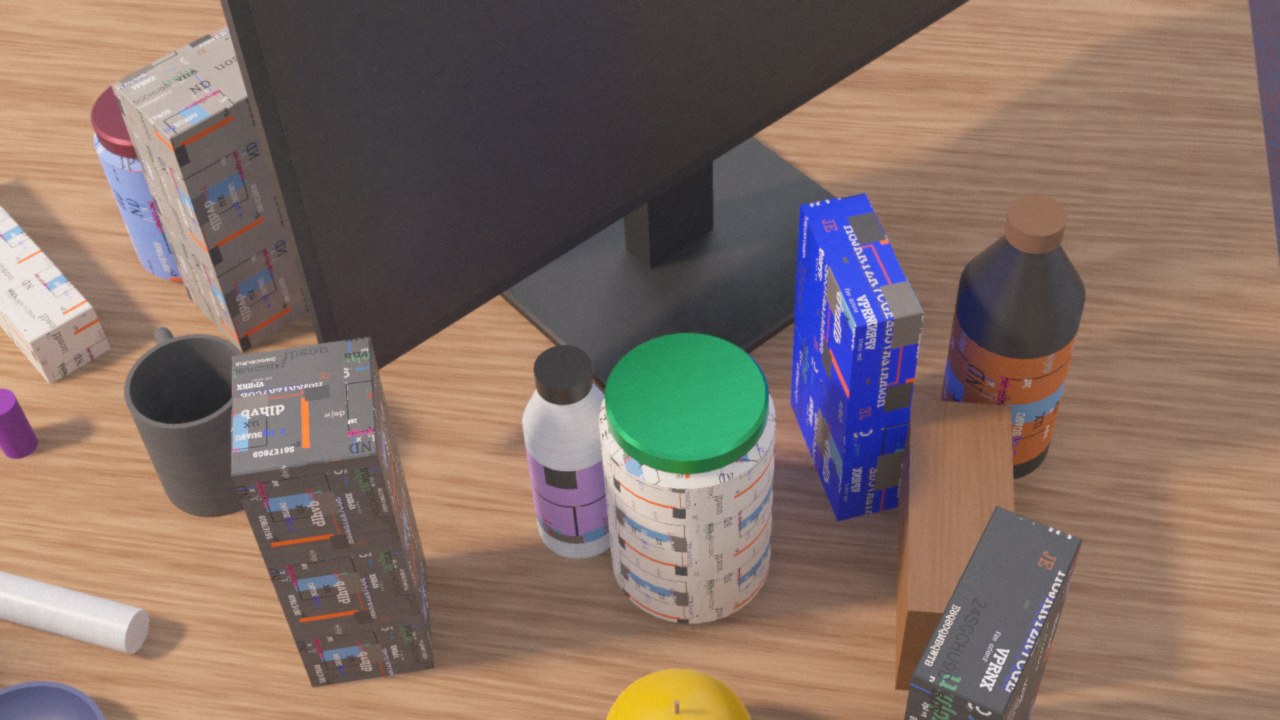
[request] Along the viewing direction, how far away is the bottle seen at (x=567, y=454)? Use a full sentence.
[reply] Measured from the camera, the bottle seen at (x=567, y=454) is 86.6 centimeters away.
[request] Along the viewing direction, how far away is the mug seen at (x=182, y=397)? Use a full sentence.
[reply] Measured from the camera, the mug seen at (x=182, y=397) is 97.9 centimeters away.
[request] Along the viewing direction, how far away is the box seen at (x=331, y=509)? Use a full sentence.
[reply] Measured from the camera, the box seen at (x=331, y=509) is 77.5 centimeters away.
